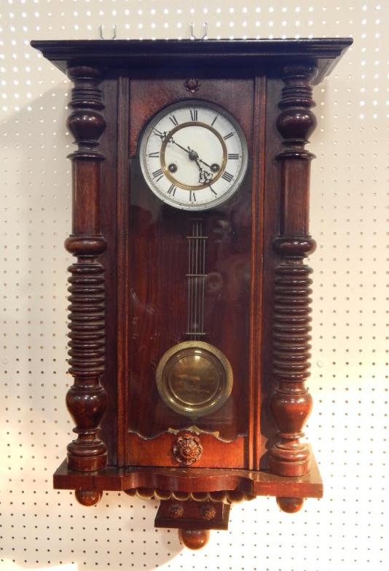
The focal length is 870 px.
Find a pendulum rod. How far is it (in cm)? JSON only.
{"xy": [195, 281], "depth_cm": 125.4}
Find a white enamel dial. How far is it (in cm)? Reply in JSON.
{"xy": [193, 155], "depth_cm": 123.4}
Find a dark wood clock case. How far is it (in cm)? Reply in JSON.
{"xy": [156, 279], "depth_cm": 125.8}
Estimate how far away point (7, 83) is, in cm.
141.1
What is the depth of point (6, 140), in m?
1.413
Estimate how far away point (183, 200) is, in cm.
123.7
